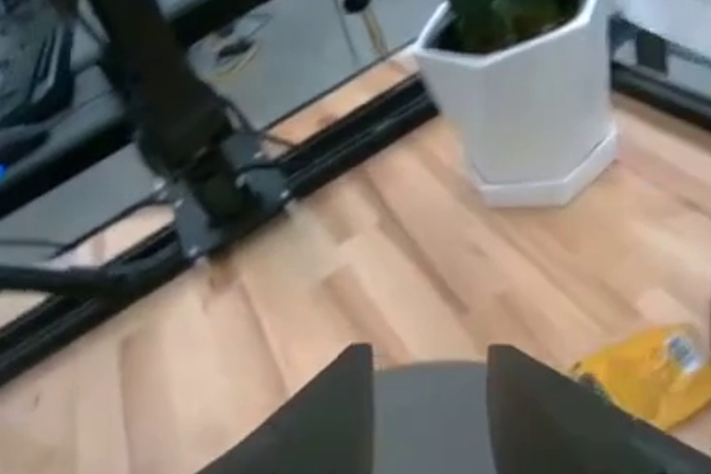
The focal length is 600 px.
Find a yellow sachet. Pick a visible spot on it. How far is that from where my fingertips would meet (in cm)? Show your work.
Where the fingertips would meet: at (436, 370), depth: about 10.9 cm
Yellow sachet: at (656, 372), depth: about 34.6 cm
Forward = object depth - fingertip depth = 34.6 - 10.9 = 23.7 cm
Right of the fingertips: about 15.0 cm
Down from the fingertips: about 4.2 cm
Straight-line distance = sqrt(forward^2 + right^2 + down^2) = sqrt(23.7^2 + 15.0^2 + 4.2^2) = 28.4 cm
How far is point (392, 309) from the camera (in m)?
0.47
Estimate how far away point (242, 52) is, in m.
3.58
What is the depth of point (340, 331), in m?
0.48
